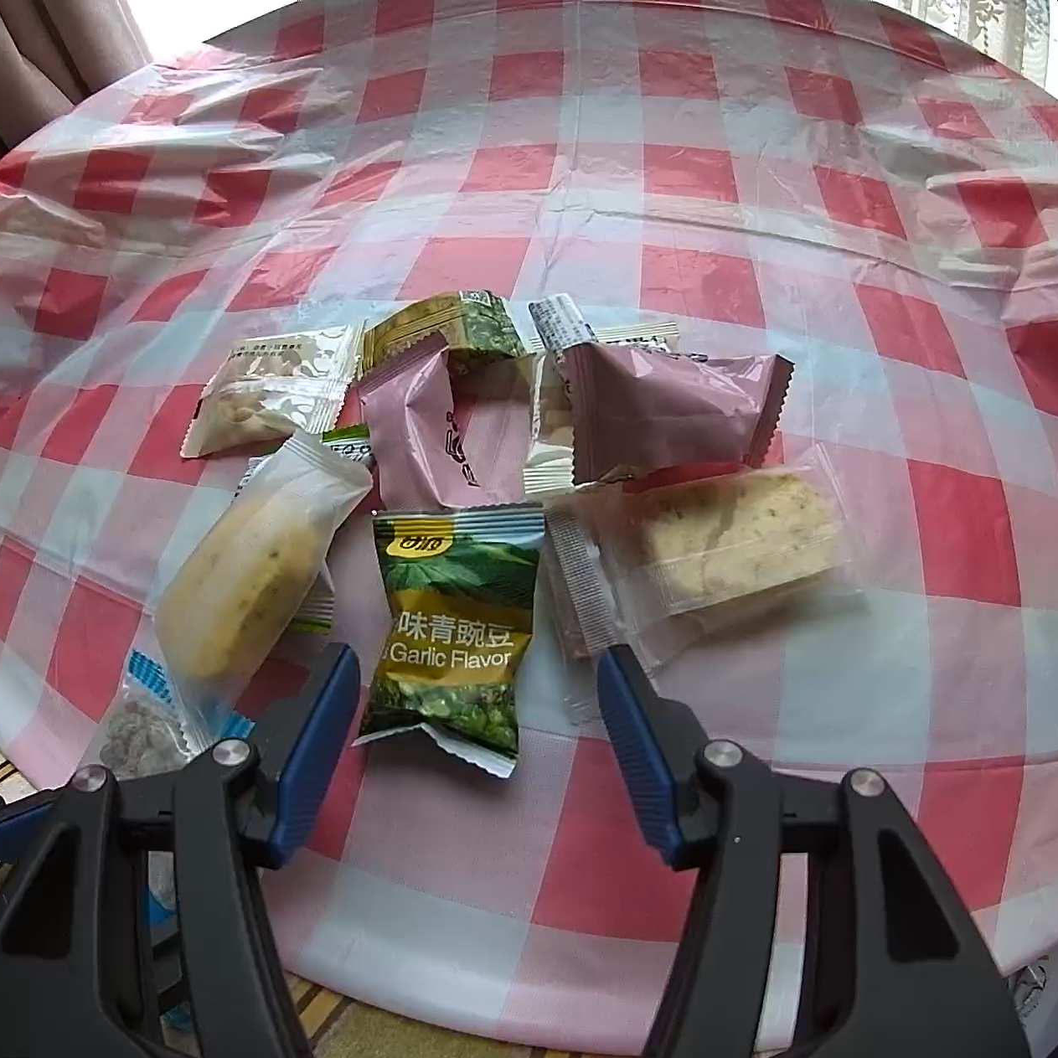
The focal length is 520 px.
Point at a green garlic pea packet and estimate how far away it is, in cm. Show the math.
Pixel: (456, 629)
Edge pixels: (435, 730), (460, 511)
Size in pixels = √((460 − 435)² + (730 − 511)²) = 220 px
Real size ≈ 5.8 cm
Distance from the camera = focal length × real size ÷ size in pixels = 520 × 5.8 ÷ 220 = 13.7 cm
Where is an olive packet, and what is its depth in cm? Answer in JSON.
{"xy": [447, 332], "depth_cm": 18.3}
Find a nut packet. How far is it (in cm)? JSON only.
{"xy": [271, 394], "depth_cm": 19.3}
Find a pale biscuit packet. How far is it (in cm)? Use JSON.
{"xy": [732, 537], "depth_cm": 13.2}
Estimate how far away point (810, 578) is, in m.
0.123
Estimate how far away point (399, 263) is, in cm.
24.2
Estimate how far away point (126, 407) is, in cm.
23.8
